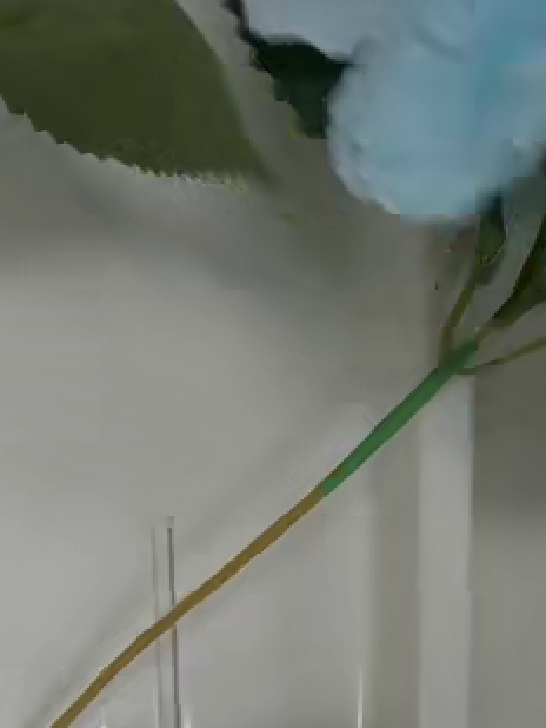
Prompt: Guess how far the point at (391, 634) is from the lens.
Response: 9.1 inches.

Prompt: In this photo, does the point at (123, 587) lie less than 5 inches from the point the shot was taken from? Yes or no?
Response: No.

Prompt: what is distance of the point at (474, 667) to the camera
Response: 10.1 inches.

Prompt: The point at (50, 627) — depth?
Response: 8.9 inches.

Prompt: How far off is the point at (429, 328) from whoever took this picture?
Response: 9.6 inches.

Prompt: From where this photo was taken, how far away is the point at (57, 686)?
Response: 9.0 inches.

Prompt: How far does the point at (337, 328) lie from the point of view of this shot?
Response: 9.3 inches.

